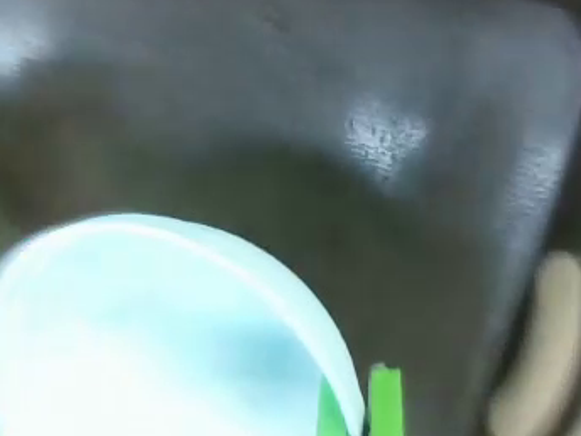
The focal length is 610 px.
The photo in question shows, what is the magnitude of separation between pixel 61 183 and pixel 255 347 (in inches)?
5.89

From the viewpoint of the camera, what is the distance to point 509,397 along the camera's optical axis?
0.235 m

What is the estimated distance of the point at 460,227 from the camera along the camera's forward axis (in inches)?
8.81

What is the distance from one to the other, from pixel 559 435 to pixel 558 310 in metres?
0.050

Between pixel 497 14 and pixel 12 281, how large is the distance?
179 millimetres

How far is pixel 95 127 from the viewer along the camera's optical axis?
0.829 ft

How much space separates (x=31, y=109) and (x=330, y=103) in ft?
0.450

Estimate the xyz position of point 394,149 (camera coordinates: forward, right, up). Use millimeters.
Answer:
(223, 38, 25)

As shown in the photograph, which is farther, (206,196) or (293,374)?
(206,196)

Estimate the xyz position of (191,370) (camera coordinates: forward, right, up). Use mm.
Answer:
(165, -28, -42)

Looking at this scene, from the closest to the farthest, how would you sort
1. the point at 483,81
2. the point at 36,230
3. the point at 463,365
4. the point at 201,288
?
the point at 201,288 < the point at 483,81 < the point at 463,365 < the point at 36,230

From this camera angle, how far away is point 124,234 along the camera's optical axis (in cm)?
14.5

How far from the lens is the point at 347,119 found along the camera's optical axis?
0.736 ft

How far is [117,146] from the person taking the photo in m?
0.252

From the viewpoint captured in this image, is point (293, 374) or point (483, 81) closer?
point (293, 374)

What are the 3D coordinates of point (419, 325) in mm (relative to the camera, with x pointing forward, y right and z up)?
(237, 51, -43)

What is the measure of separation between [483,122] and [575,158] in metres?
0.036

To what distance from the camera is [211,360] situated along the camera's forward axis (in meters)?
0.163

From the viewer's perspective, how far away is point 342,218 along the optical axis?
9.23 inches

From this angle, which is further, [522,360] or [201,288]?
[522,360]

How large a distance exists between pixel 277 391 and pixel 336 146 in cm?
10.2

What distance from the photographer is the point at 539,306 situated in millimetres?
223

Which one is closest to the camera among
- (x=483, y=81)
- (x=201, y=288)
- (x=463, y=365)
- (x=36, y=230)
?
(x=201, y=288)
